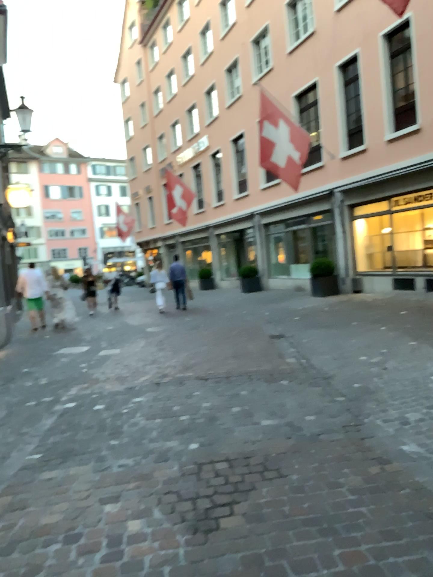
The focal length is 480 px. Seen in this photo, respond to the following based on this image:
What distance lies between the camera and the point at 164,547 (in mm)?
2191

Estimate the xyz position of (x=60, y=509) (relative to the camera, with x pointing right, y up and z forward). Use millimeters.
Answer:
(-846, -1244, 2641)

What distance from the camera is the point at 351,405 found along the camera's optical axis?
4.06 m

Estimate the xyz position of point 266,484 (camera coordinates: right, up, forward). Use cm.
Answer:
(29, -114, 273)

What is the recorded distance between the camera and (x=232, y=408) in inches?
166

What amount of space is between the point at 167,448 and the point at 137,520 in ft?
3.11

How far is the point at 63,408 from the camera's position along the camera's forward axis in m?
4.59

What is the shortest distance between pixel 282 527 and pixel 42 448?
6.83 ft

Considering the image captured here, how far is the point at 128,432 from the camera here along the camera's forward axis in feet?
12.4

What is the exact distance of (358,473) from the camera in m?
2.80

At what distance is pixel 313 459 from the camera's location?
3031mm

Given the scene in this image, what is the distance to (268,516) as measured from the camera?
7.83 feet

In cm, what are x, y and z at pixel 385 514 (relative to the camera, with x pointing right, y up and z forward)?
(83, -113, 235)

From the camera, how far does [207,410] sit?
13.8 feet
